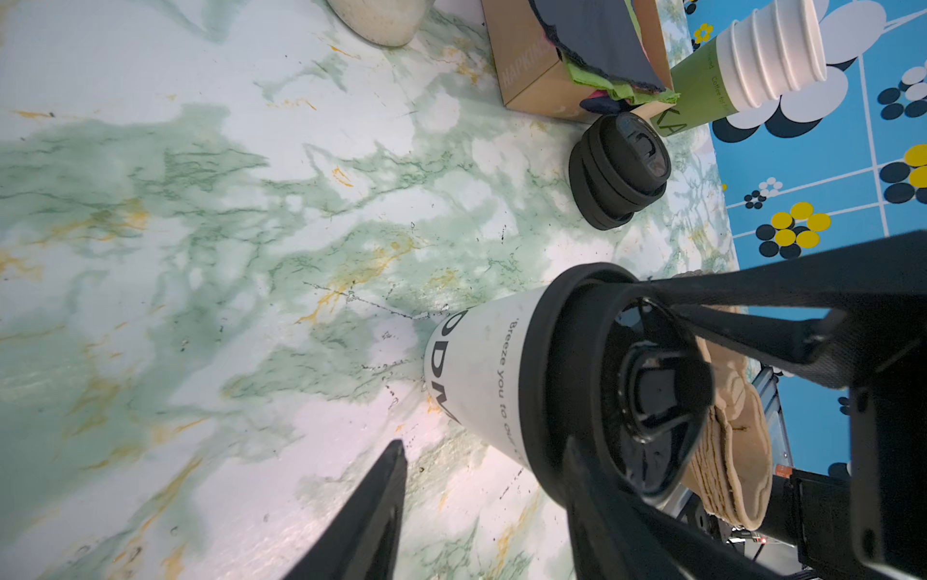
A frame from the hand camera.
Using the gripper's own axes, the move from the fingertips to the cup seen at (764,59) is 10.7 inches to the right, 4.6 inches up and 11.6 inches forward.
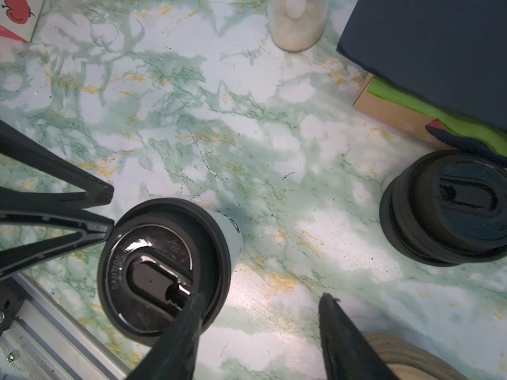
Using the gripper's own axes, the move from the fingertips to the brown box seen at (404,119) is 5.5 inches to the right, 1.9 inches up and 5.7 inches forward.
